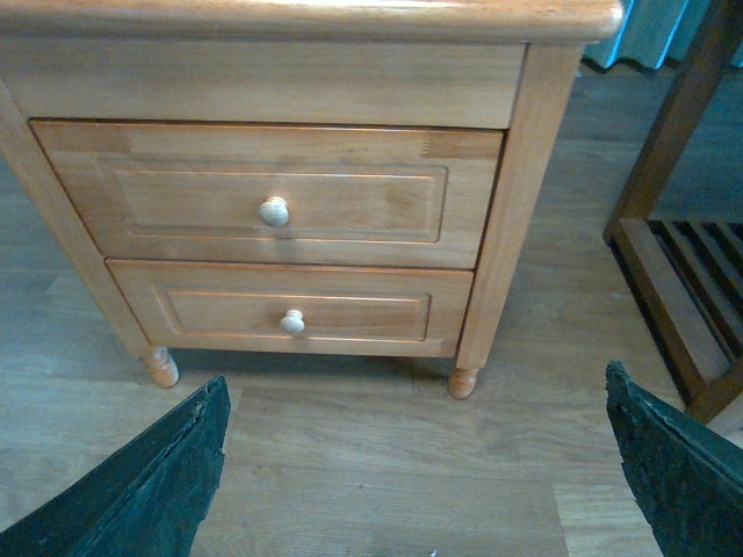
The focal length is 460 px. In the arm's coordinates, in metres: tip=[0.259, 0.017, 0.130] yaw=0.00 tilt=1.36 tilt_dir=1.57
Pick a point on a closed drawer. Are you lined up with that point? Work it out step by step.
Closed drawer: pixel (175, 197)
Spot straight below the gripper: below the image
Gap right in the image ≈ -0.181 m
Gap up in the image ≈ 0.287 m
Image right, in the arm's axes = (cos(yaw), sin(yaw)) = (cos(0.00), sin(0.00)) = (1.000, 0.000)
Image up, in the arm's axes = (-sin(yaw), cos(yaw)) = (0.000, 1.000)
Move = gap right · image right + gap up · image up = -0.181 · (1.000, 0.000) + 0.287 · (0.000, 1.000) = (-0.181, 0.287) m
Target = tip + move = (0.259, 0.017) + (-0.181, 0.287) = (0.078, 0.304) m
Distance to move = √((-0.181)² + 0.287²) = 0.339 m
Lined up (within 0.02 m)? 0.339 ≥ 0.02, so no
